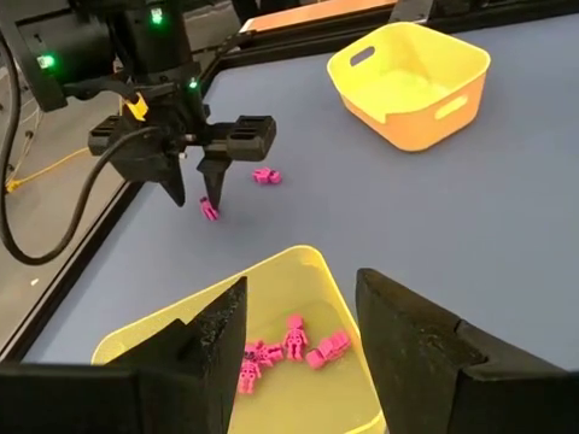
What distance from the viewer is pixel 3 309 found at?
1.82 meters

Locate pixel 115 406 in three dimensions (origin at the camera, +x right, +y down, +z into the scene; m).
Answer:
(-0.016, 0.018, 0.034)

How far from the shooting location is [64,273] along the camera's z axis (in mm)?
432

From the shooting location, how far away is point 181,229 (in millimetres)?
435

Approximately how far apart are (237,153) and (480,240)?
20.5 cm

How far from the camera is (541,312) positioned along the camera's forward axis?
26.5 cm

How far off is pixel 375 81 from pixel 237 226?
241 millimetres

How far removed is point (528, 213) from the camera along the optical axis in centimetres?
31.2

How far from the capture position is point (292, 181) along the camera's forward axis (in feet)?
1.39

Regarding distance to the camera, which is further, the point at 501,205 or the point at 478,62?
the point at 478,62

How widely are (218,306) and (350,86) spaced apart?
429 mm

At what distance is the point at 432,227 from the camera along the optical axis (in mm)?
332

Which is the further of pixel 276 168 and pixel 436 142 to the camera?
pixel 276 168

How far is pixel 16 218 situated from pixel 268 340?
104.70 inches

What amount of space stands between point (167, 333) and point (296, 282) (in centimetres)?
23.8

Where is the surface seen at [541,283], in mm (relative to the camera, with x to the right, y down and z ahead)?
(169, 45, 276)

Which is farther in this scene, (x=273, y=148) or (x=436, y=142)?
(x=273, y=148)

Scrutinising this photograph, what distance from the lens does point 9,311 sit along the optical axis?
1.79 m

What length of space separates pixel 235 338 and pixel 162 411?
40mm

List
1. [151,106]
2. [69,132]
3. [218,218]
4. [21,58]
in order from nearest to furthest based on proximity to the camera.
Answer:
[21,58]
[151,106]
[218,218]
[69,132]

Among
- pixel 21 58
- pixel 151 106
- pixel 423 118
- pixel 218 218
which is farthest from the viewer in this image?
pixel 218 218

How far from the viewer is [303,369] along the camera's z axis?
287 millimetres

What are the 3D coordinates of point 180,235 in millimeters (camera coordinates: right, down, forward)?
(-123, 21, 430)
